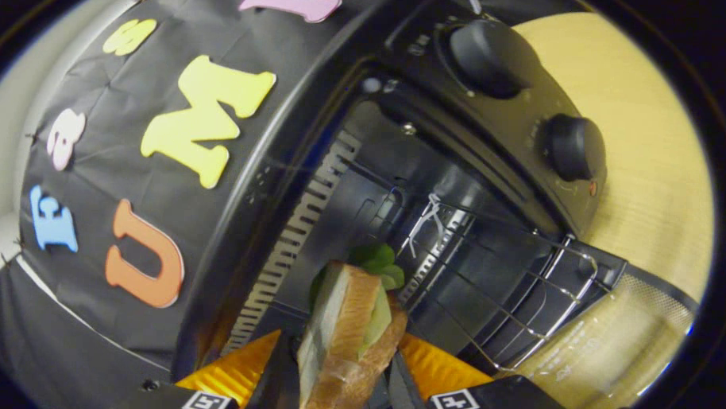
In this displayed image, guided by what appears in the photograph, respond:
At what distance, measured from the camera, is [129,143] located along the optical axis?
286 mm

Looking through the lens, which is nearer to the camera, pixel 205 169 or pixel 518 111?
pixel 518 111

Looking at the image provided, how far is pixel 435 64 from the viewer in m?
0.072

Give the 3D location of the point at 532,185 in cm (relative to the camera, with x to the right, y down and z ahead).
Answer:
(7.2, -1.2, 9.3)

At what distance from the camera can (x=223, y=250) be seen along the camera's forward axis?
0.073 meters

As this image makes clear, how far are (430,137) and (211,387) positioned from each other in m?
0.131

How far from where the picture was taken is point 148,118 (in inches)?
11.37

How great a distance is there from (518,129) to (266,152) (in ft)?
0.294

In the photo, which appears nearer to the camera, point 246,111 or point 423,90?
point 423,90

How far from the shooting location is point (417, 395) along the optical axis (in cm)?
6.5

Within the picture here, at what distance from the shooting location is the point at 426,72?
7.3cm

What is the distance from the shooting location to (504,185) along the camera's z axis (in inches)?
3.76

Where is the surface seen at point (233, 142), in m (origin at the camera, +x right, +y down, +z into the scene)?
(-0.179, -0.106, 0.327)

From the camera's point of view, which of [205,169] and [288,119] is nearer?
[288,119]

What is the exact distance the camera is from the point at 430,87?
0.245ft

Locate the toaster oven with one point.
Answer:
(457, 180)

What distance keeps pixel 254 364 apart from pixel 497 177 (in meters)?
0.133

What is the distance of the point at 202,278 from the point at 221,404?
0.163ft
